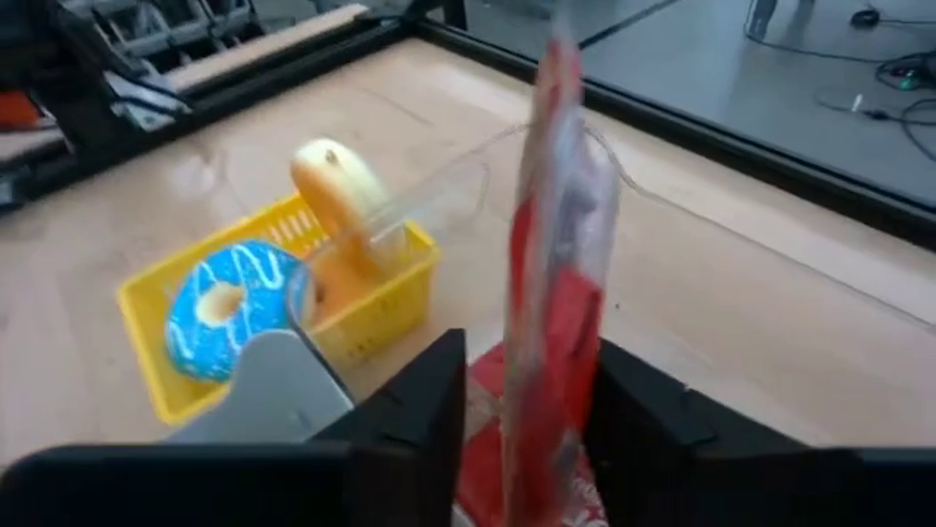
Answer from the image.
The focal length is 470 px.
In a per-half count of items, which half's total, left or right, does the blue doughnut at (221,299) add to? left
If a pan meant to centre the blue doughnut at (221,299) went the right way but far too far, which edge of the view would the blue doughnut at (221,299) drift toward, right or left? right
